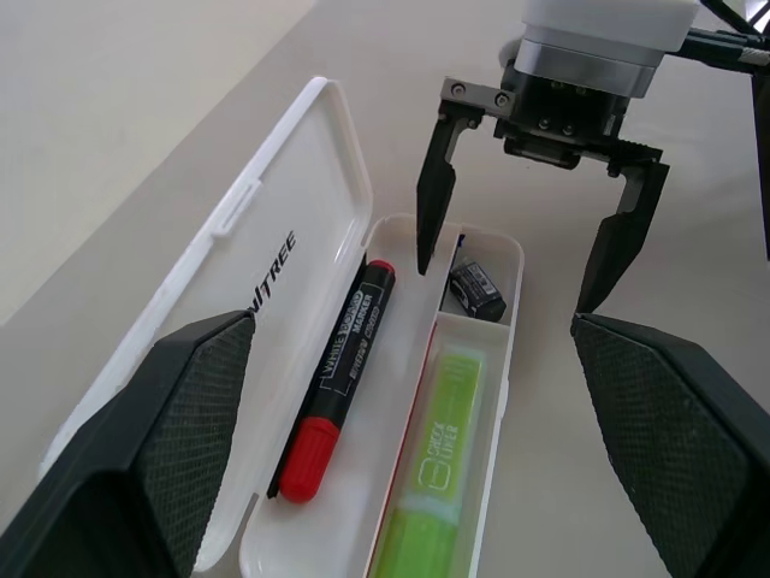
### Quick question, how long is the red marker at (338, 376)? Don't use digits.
one hundred nineteen millimetres

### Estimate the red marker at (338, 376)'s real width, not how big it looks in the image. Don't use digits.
eighteen millimetres

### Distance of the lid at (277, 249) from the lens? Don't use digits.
one hundred eighty-five millimetres

